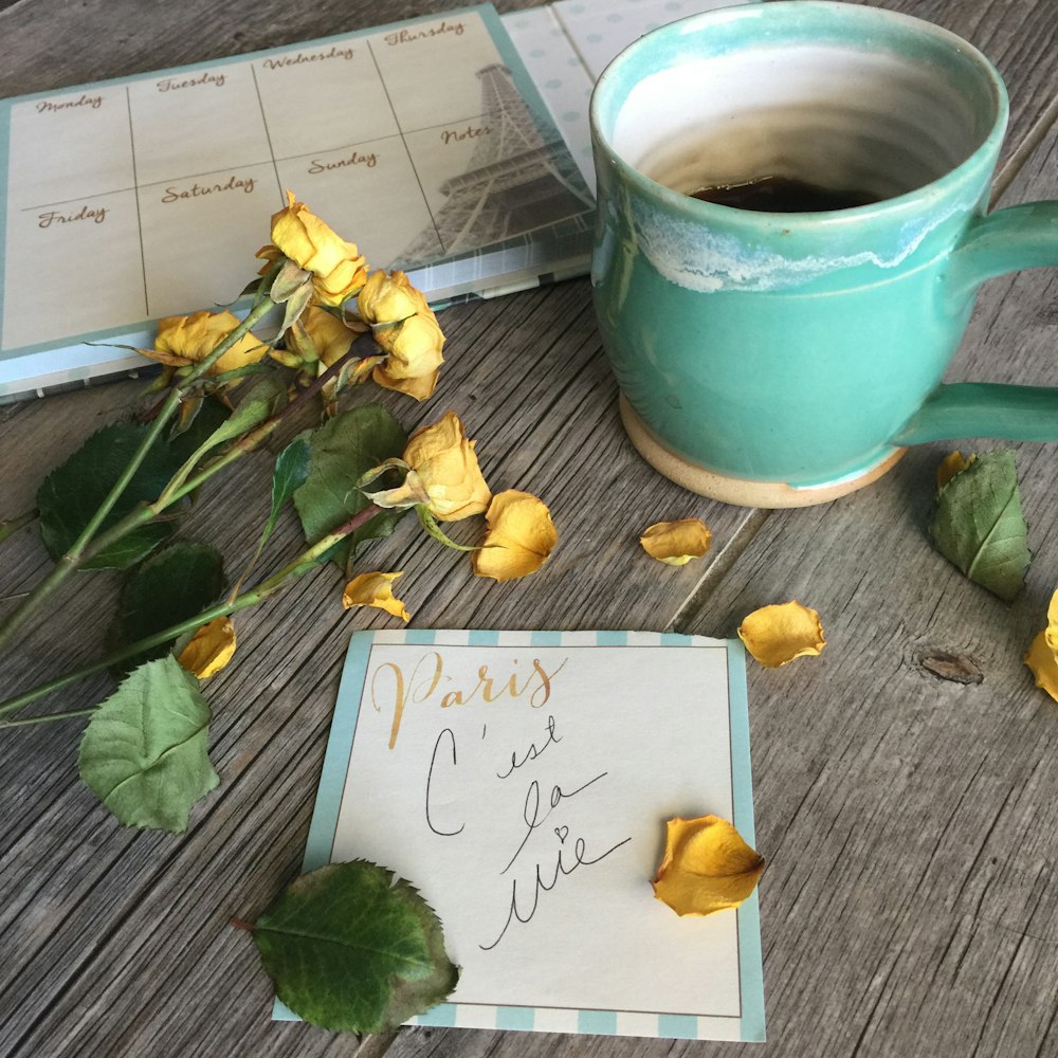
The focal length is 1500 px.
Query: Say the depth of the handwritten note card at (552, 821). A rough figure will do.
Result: about 11 inches
